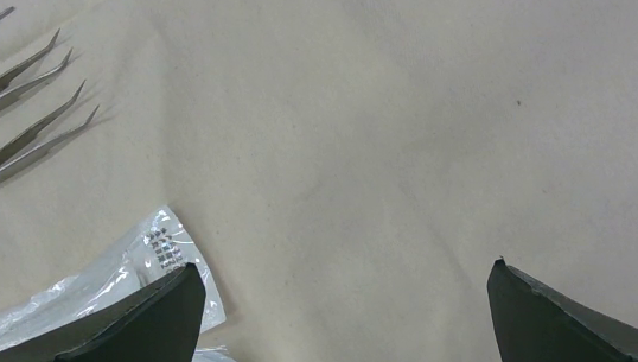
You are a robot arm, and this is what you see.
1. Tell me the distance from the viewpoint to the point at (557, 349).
It's roughly 0.095 meters from the lens.
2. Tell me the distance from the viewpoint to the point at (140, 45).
It's roughly 0.256 meters from the lens.
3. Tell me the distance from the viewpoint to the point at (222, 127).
It's roughly 0.246 meters from the lens.
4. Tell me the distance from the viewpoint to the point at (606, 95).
It's roughly 0.233 meters from the lens.
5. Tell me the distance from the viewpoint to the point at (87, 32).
It's roughly 0.259 meters from the lens.
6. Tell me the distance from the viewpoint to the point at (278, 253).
It's roughly 0.233 meters from the lens.
